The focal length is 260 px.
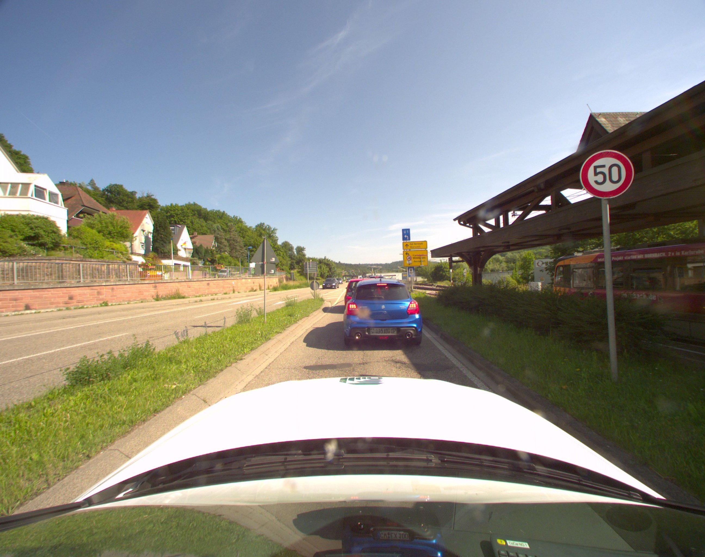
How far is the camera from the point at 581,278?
54.5 feet

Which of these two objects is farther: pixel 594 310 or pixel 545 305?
pixel 545 305

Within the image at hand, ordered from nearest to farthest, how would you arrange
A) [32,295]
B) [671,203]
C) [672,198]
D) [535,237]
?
1. [672,198]
2. [671,203]
3. [535,237]
4. [32,295]

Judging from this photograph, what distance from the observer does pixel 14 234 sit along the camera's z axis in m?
16.1

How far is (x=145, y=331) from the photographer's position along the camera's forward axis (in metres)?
7.85

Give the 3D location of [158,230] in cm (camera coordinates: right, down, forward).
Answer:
(-3884, -902, 5154)

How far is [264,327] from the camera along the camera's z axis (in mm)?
6942

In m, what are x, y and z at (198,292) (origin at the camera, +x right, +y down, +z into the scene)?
(-12.76, 1.21, 21.14)

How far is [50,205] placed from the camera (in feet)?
78.7

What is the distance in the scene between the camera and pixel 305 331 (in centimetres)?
750

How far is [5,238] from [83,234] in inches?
242

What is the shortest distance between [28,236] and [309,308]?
20.1 meters

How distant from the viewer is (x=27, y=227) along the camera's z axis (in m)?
17.0

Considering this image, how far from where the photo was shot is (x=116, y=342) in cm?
660

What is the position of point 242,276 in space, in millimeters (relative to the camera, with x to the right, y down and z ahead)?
(-12049, -69, 27552)

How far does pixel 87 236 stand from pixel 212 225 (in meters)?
55.0

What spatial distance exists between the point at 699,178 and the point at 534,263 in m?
69.6

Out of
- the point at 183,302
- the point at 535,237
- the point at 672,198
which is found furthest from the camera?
the point at 183,302

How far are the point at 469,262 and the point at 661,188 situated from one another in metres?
9.39

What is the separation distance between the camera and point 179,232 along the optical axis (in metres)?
67.9

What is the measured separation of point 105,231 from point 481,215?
110ft

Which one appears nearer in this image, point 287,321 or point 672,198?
point 672,198
